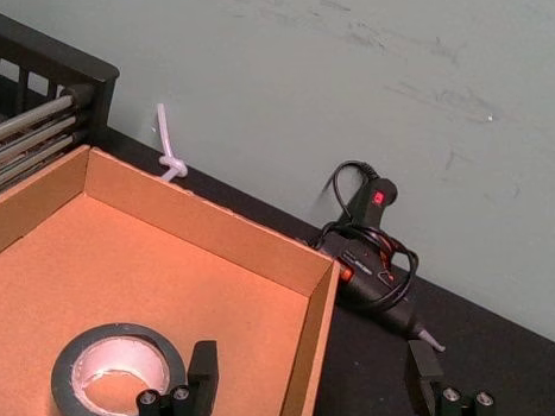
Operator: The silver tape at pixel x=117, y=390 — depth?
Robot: about 9.4in
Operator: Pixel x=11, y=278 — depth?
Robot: about 10.7in
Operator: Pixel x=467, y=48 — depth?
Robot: about 13.6in
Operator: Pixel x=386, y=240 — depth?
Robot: about 14.1in
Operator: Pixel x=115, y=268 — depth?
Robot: about 12.1in
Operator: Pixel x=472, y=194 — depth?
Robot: about 15.5in
